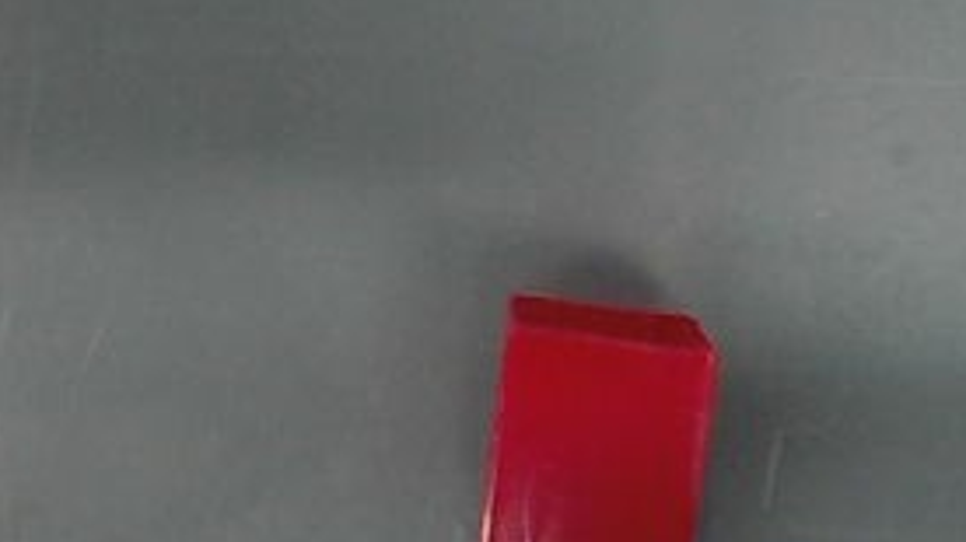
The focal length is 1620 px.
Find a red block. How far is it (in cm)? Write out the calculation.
Position in the image: (603, 389)
Edge pixels: (489, 487), (698, 513)
Size in the image = sqrt((698 - 489)^2 + (513 - 487)^2) = 211 px
True size ≈ 3.1 cm
Distance from the camera = focal length * true size / size in the image = 1620 * 3.1 / 211 = 23.8 cm
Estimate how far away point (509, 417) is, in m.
0.233
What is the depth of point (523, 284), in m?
0.268
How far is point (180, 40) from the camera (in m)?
0.260
